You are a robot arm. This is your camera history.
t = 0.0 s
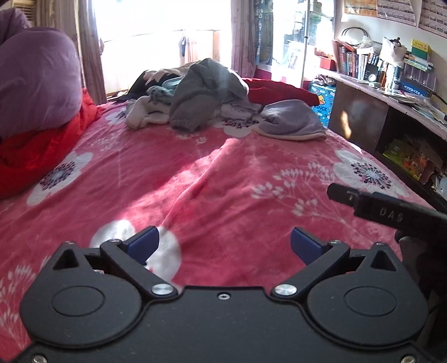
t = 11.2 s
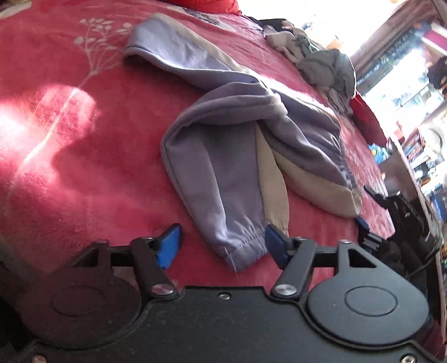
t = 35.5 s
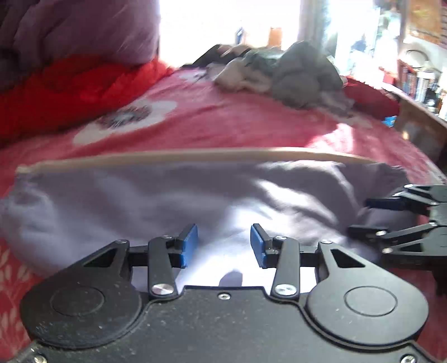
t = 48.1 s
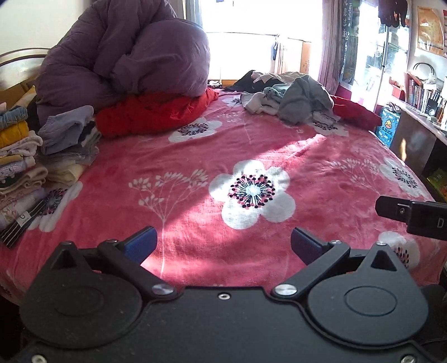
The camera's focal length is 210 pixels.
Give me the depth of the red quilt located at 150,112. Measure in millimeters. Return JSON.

{"result_mm": 729}

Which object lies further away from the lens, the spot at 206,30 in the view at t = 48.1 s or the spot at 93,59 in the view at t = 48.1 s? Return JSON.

{"result": "spot at 206,30 in the view at t = 48.1 s"}

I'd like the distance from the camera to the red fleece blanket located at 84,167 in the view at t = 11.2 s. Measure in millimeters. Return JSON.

{"result_mm": 126}

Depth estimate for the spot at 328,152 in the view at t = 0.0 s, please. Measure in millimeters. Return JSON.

{"result_mm": 508}

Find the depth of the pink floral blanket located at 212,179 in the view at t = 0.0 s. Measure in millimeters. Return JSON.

{"result_mm": 411}

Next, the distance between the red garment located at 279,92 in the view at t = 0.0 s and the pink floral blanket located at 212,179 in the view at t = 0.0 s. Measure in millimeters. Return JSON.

{"result_mm": 498}

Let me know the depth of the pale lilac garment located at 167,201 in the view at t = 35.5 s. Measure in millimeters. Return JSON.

{"result_mm": 194}

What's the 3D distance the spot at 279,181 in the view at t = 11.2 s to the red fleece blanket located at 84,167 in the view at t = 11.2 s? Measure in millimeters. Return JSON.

{"result_mm": 179}

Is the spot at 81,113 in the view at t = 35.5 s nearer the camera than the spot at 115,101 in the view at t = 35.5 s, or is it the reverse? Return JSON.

{"result": "spot at 81,113 in the view at t = 35.5 s"}

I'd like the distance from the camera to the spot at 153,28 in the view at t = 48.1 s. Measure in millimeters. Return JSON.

{"result_mm": 623}

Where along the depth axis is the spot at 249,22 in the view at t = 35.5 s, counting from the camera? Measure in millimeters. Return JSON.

{"result_mm": 2584}

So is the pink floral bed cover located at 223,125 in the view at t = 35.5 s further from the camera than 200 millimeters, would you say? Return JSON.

{"result": true}

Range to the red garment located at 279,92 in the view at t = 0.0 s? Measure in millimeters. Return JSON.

{"result_mm": 710}

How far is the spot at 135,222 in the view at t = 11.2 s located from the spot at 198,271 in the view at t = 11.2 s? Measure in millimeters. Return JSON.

{"result_mm": 58}

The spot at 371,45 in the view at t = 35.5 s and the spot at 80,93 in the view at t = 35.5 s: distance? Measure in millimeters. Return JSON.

{"result_mm": 1908}

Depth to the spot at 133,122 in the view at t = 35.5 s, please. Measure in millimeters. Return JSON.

{"result_mm": 350}

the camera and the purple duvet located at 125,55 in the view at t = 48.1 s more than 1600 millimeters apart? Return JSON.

{"result": false}

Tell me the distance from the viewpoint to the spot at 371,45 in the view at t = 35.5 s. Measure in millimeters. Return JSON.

{"result_mm": 1092}

